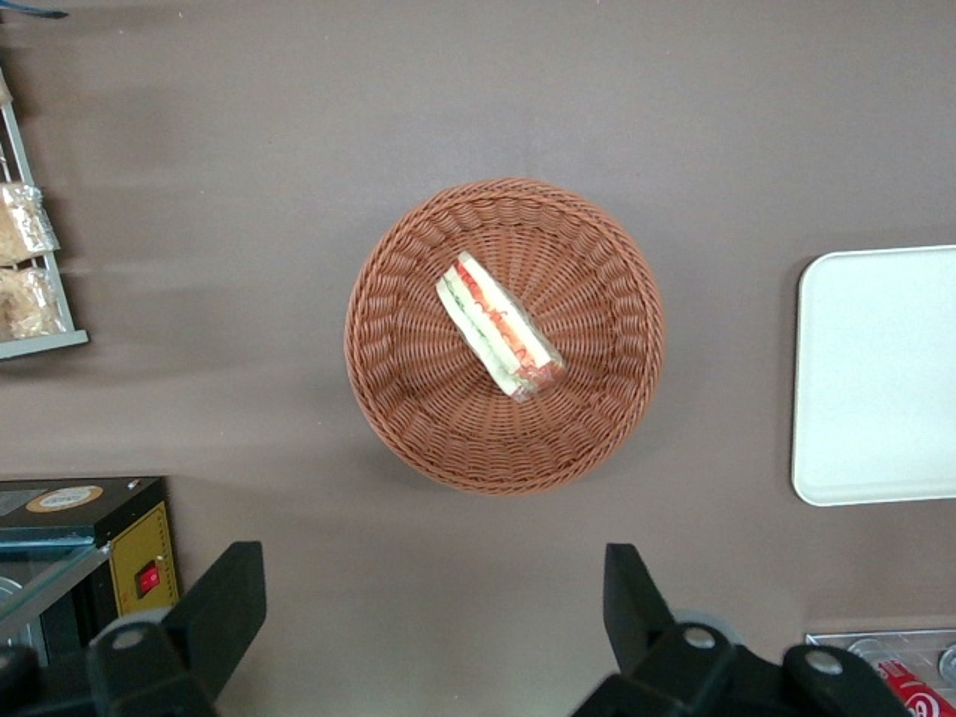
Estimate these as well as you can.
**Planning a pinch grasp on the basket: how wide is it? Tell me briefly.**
29.4 cm wide.

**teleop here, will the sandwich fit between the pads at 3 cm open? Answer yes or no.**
No.

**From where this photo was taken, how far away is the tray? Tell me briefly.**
Roughly 59.3 cm.

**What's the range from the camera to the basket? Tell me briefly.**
About 57.8 cm.

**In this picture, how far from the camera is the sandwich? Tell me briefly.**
Depth: 48.8 cm.

